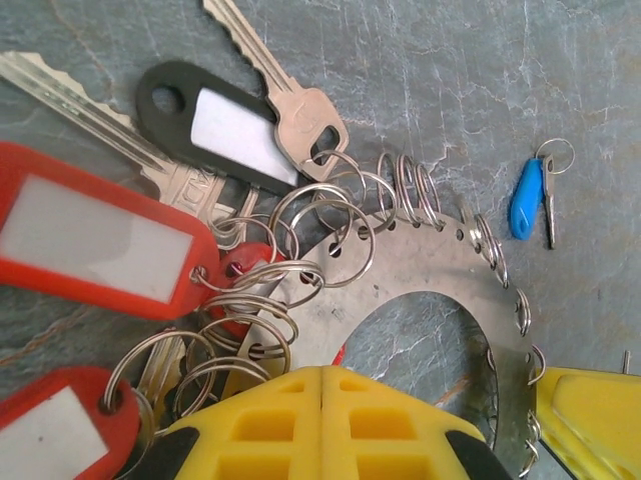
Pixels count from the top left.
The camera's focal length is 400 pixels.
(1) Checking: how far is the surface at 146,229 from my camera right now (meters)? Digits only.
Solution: 0.071
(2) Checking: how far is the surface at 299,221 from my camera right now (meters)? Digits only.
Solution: 0.107
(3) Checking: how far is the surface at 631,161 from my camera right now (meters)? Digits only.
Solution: 0.328
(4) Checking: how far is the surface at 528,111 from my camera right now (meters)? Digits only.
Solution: 0.199
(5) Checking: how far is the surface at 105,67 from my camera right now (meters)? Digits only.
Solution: 0.077
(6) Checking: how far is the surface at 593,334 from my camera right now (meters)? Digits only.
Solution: 0.271
